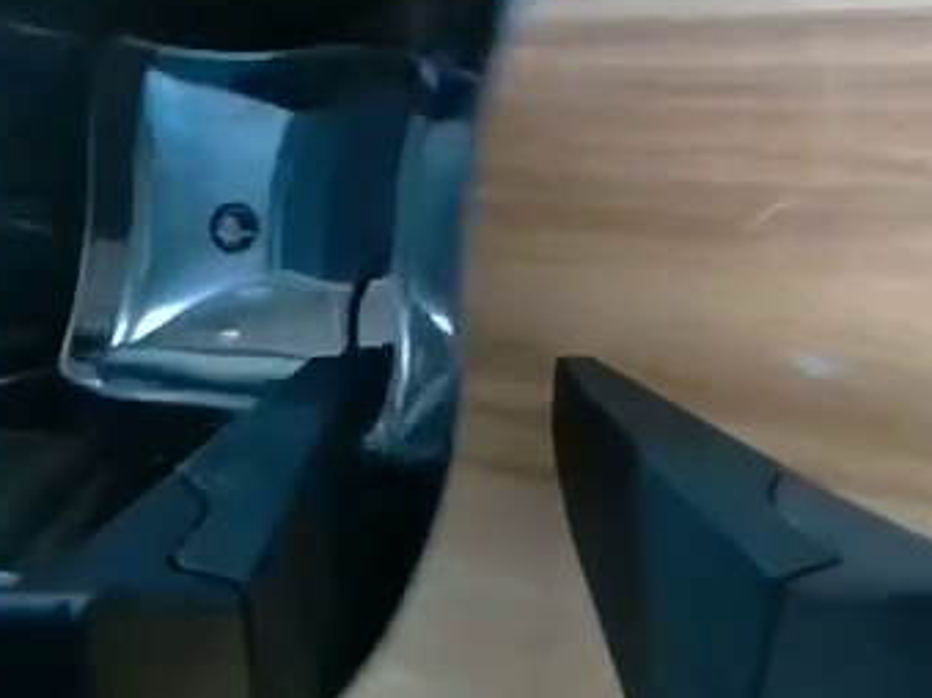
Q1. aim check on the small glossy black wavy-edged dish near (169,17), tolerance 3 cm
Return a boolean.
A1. False

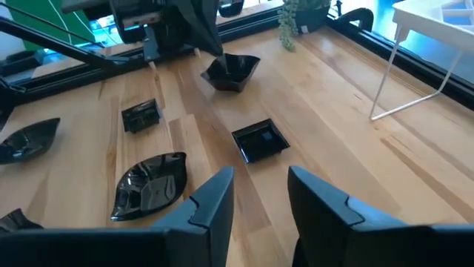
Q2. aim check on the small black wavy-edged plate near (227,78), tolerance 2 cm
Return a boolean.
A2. False

